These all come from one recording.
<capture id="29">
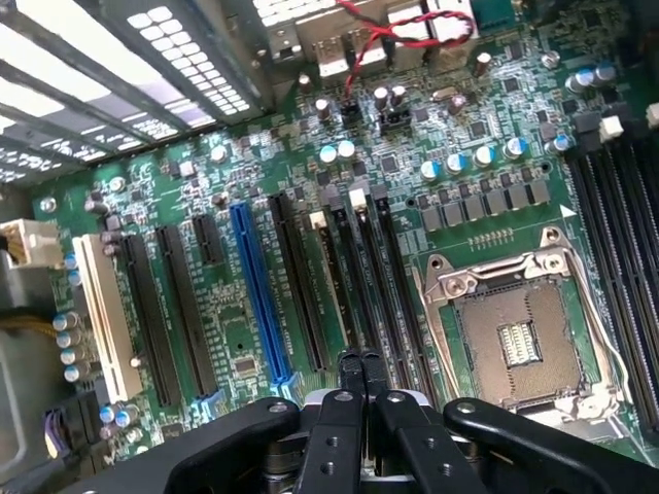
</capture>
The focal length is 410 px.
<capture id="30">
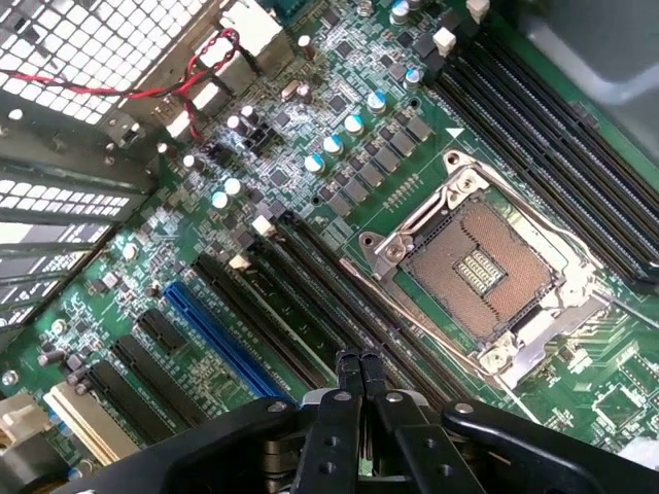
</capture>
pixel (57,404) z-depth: 203 mm
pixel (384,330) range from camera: 200 mm
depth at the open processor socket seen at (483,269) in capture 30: 194 mm
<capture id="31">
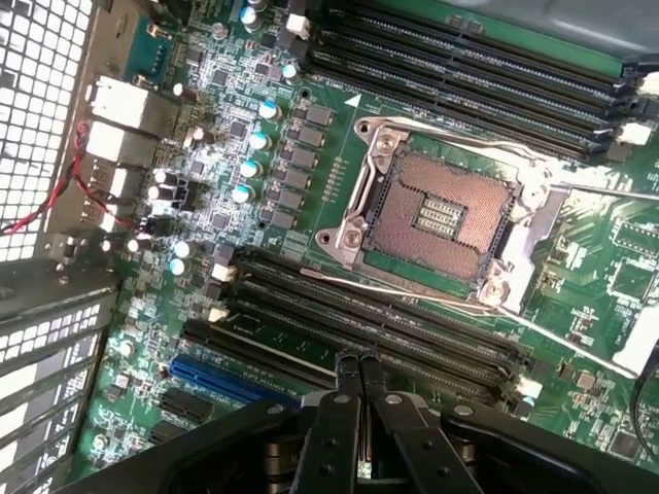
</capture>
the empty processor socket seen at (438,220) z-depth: 191 mm
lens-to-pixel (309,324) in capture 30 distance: 191 mm
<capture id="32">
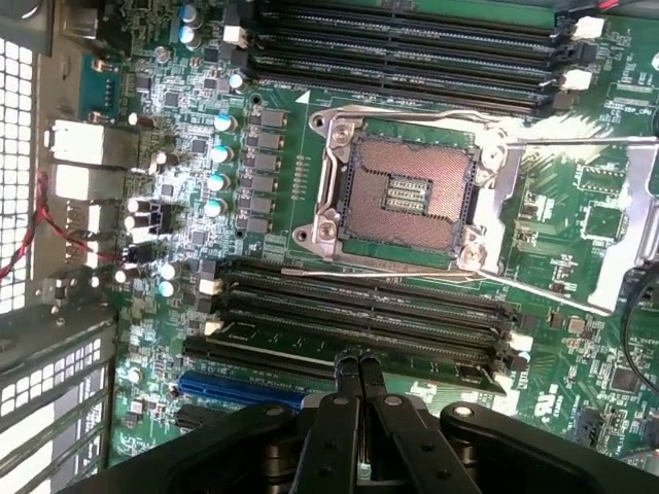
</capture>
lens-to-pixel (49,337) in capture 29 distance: 215 mm
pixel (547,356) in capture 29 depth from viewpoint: 192 mm
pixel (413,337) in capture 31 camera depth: 194 mm
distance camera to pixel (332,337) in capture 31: 202 mm
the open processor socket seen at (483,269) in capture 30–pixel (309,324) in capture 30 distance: 87 mm
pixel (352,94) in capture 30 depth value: 197 mm
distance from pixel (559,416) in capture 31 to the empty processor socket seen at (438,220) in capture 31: 111 mm
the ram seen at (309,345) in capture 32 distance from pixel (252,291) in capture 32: 41 mm
